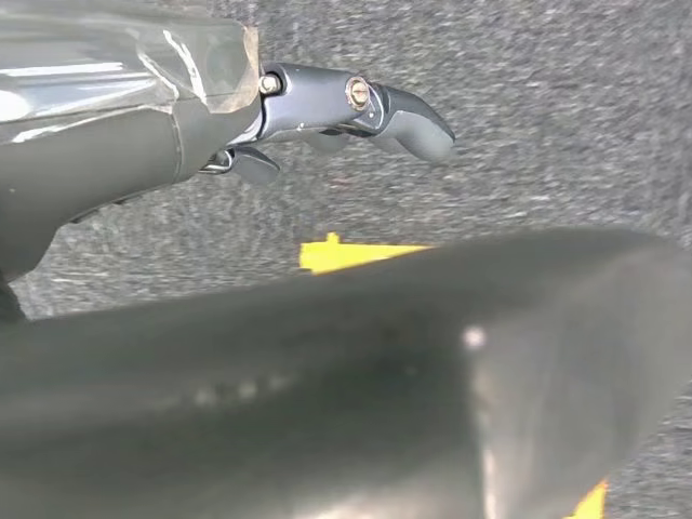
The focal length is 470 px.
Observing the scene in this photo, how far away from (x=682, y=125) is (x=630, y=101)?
2.95 inches

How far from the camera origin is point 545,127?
55.9 centimetres

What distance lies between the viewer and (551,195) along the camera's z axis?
57.7 cm

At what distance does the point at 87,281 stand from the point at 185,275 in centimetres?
12.2

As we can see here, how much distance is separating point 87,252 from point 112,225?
4.8 centimetres

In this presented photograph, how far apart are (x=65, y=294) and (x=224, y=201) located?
232 mm

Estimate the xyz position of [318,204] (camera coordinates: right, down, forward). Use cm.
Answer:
(-3.3, -6.6, 56.1)

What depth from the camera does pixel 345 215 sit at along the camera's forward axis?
22.28 inches

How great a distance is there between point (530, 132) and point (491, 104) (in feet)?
0.19

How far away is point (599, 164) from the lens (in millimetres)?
573

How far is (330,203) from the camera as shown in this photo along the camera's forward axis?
0.56m

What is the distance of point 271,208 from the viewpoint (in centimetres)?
55.9

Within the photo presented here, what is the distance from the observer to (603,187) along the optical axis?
57.9cm

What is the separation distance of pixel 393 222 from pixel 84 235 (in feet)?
1.23

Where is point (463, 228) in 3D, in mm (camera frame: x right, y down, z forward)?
(144, -38, 578)

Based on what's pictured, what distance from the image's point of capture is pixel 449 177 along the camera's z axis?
1.853ft

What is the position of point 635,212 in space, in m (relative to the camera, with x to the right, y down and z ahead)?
(0.363, -0.059, 0.588)

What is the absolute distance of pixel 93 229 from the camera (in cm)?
55.6
